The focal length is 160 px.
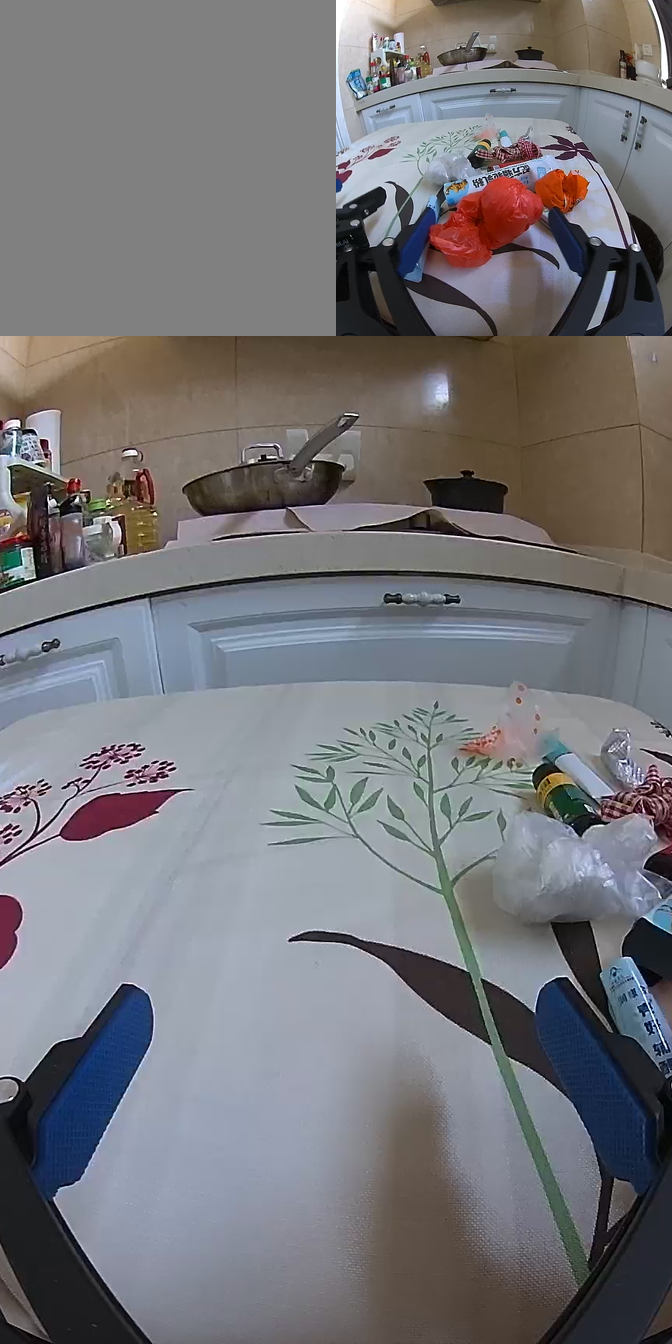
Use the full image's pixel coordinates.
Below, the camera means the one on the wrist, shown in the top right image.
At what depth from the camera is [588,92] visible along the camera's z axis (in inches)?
25.33

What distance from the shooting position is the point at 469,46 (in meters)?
0.624

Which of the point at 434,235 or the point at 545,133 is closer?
the point at 434,235

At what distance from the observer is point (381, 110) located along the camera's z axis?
0.586 metres

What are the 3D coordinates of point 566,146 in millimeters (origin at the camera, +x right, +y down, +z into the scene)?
(119, -39, 285)

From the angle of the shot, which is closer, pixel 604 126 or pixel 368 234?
pixel 368 234

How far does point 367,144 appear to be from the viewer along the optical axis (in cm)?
36.5

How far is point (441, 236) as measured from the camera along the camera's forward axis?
93 mm

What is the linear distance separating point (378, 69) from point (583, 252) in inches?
43.20

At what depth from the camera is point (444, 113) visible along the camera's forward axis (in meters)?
0.684

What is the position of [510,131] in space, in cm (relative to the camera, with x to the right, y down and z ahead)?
(1.5, -8.4, 36.5)

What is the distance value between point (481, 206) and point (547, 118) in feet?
2.471

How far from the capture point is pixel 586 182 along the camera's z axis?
0.136 meters

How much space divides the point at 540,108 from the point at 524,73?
0.196 metres

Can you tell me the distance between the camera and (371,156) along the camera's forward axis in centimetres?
28.5

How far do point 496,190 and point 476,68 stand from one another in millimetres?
722

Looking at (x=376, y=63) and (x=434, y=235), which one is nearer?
(x=434, y=235)
